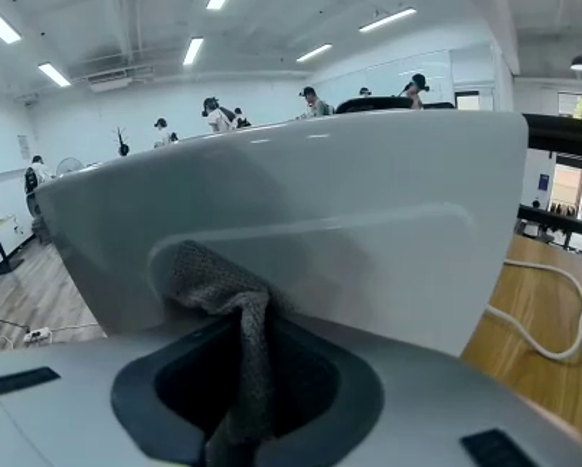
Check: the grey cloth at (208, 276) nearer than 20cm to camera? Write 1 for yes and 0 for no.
1

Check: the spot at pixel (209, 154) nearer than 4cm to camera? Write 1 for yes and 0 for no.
0

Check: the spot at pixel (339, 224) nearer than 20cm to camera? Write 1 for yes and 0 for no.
1

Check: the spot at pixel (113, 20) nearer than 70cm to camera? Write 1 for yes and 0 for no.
0

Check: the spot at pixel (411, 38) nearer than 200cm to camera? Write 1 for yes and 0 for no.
0

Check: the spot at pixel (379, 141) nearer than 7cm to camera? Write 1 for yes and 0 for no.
0

